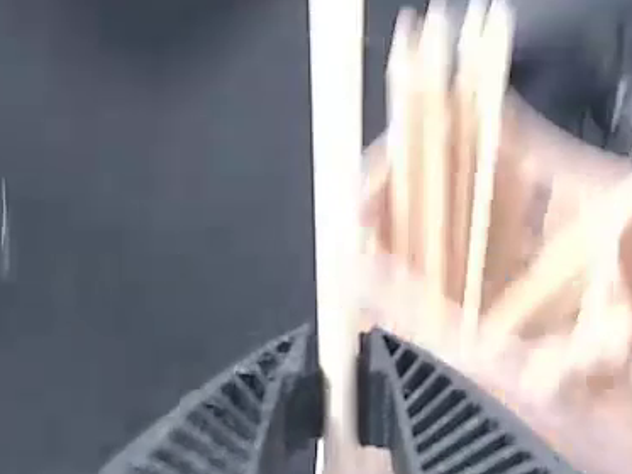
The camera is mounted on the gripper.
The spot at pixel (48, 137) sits 420 mm from the camera.
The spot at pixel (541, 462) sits 92 mm from the camera.
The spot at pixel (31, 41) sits 461 mm from the camera.
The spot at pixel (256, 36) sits 471 mm from the camera.
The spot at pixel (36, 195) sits 396 mm from the camera.
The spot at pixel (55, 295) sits 362 mm from the camera.
